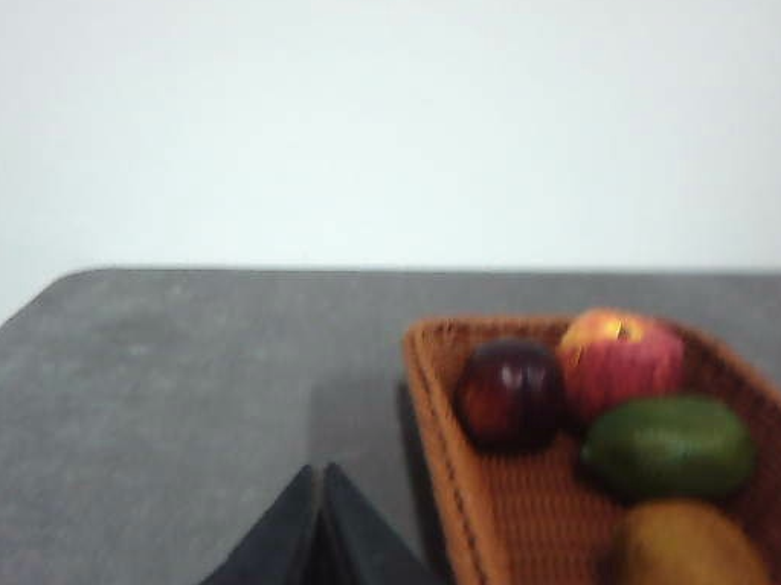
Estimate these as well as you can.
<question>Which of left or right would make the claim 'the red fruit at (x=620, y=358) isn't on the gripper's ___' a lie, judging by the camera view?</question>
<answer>Right</answer>
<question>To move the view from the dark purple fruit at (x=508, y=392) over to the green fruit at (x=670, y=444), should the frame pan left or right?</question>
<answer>Right</answer>
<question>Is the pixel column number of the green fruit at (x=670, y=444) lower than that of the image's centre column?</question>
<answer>No</answer>
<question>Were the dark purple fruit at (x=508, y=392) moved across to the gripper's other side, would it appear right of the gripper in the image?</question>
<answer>No</answer>
